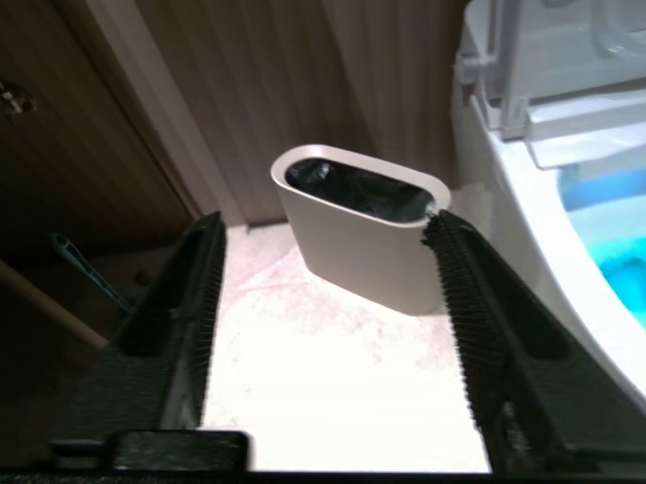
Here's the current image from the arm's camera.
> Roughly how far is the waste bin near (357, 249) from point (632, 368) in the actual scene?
45.7 centimeters
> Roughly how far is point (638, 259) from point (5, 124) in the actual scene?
114.2 centimeters
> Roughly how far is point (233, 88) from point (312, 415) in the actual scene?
63.7 centimeters
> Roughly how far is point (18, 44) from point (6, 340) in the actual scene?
76.3 centimeters
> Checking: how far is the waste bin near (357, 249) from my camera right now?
79.7 centimeters
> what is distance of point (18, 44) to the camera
69.5 centimeters
